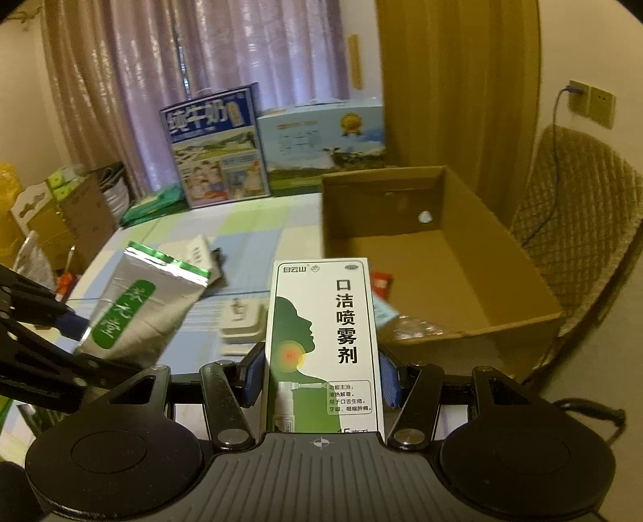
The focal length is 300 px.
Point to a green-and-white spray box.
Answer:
(324, 345)

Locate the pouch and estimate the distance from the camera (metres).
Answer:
(141, 305), 0.176 metres

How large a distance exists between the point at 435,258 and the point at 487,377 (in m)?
0.425

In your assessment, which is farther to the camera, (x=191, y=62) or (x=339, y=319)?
(x=191, y=62)

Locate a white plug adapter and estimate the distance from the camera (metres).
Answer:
(241, 325), 0.381 metres

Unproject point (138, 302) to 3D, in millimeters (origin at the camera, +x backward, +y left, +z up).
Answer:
(-177, 123, -17)

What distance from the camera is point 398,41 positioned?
21.87 inches

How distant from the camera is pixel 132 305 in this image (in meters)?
0.174

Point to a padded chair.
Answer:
(579,217)

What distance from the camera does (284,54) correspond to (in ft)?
3.899

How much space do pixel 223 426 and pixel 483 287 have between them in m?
0.397

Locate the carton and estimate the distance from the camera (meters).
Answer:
(434, 257), 0.475 meters

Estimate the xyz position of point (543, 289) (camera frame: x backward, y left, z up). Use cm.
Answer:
(-22.9, -21.4, -1.2)

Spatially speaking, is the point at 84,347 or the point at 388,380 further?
the point at 84,347

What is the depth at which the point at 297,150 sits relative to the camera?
2.055 ft

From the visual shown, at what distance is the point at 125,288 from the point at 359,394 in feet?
0.557

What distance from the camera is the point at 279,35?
112.0cm

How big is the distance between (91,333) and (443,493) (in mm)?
201

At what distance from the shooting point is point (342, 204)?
49.3 cm

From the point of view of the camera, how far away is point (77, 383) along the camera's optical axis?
0.369ft

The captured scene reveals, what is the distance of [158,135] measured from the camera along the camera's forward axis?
1.409m

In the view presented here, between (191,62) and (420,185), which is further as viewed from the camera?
(191,62)
